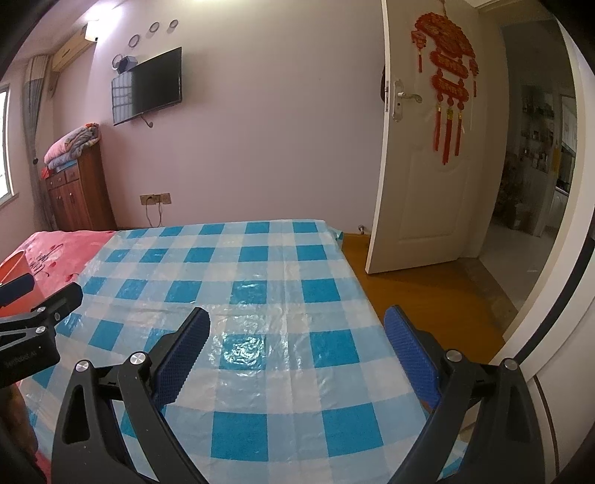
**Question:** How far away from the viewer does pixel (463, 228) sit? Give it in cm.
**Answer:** approximately 127.4 cm

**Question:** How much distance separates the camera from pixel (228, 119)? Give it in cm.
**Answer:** approximately 125.1 cm

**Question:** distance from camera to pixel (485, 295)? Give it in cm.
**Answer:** approximately 110.8 cm

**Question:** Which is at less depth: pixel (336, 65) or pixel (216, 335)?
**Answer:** pixel (216, 335)

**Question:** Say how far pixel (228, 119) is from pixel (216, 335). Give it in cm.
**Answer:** approximately 139.2 cm

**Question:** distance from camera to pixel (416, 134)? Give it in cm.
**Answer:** approximately 91.0 cm

